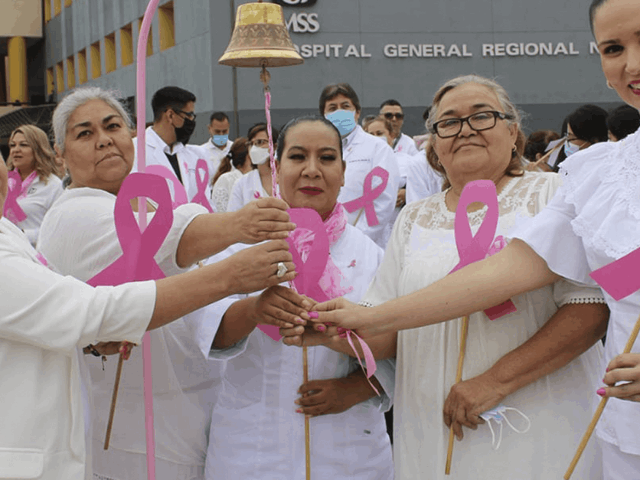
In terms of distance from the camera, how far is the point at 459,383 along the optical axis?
91.6 inches

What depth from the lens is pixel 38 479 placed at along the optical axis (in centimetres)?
205

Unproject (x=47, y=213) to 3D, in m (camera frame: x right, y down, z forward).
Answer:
(-0.94, -0.09, 2.97)

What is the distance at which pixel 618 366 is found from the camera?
5.69 ft

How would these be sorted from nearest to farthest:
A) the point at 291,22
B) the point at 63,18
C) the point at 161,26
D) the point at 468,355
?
the point at 468,355 → the point at 291,22 → the point at 161,26 → the point at 63,18

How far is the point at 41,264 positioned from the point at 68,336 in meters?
0.25

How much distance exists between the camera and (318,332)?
243 cm

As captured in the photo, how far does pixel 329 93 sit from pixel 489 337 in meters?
4.28

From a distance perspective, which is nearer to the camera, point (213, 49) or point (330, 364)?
point (330, 364)

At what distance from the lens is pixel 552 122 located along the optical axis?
16117 mm

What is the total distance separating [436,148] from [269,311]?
692 millimetres

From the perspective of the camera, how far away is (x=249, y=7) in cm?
261

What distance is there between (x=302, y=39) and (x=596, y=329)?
14.2m

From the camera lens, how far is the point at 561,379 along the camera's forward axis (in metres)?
2.34

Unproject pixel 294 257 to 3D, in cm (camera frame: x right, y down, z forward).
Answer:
(-8, 5, 256)

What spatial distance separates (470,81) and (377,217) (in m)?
3.32

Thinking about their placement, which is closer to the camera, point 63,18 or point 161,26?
point 161,26

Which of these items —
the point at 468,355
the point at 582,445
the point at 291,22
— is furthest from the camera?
the point at 291,22

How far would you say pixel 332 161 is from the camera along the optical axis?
2777 mm

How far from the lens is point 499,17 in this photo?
16125mm

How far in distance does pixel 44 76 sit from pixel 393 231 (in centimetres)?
3209

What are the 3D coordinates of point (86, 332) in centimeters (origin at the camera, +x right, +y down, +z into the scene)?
(-55, 22, 202)
